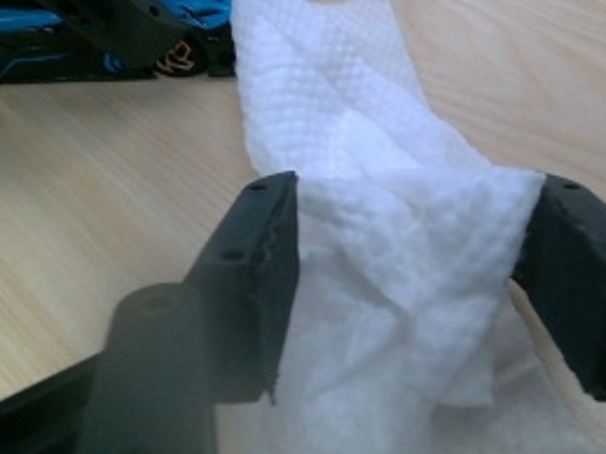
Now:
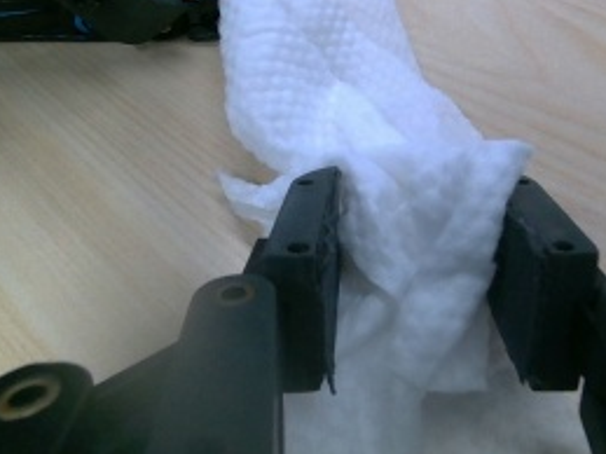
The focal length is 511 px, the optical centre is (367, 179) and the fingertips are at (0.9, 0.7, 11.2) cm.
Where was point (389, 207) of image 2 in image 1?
[401, 227]
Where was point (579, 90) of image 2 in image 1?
[583, 116]
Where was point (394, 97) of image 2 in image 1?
[403, 127]
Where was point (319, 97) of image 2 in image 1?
[331, 124]
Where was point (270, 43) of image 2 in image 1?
[281, 78]
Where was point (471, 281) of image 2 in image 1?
[485, 302]
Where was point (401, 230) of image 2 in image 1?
[414, 249]
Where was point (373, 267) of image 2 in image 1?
[386, 283]
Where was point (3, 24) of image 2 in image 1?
[40, 67]
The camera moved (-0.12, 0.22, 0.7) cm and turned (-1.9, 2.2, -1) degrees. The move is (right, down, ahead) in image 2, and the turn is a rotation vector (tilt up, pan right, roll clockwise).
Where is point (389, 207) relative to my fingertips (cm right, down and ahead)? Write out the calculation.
Match in image 1: (401, 227)
Lens distortion: small
Corrected for the turn = (401, 227) rotated by (1.9, -2.2, 1) degrees = (381, 210)
Disparity in x = 381 - 389 = -8 px, too small to triangulate
Depth: about 8.9 cm
Right of the camera = (x - centre x) * depth / focal length = (389 - 367) * 8.9 / 511 = 0.4 cm
Down from the camera = (y - centre y) * depth / focal length = (207 - 179) * 8.9 / 511 = 0.5 cm
From the fingertips = (right, down, depth) - fingertips = (0.4, 0.5, 8.9) - (0.9, 0.7, 11.2) = (-0.5, -0.2, -2.3) cm
Between the fingers? yes
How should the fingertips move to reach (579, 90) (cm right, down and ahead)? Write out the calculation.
Match in image 1: (583, 116)
Lens distortion: small, but the shift is too small to rely on once the turn is undone
Depth: about 13.6 cm
Right of the camera = (x - centre x) * depth / focal length = (579 - 367) * 13.6 / 511 = 5.6 cm
Down from the camera = (y - centre y) * depth / focal length = (90 - 179) * 13.6 / 511 = -2.4 cm
From the fingertips = (right, down, depth) - fingertips = (5.6, -2.4, 13.6) - (0.9, 0.7, 11.2) = (4.7, -3.1, 2.4) cm
Between the fingers? no
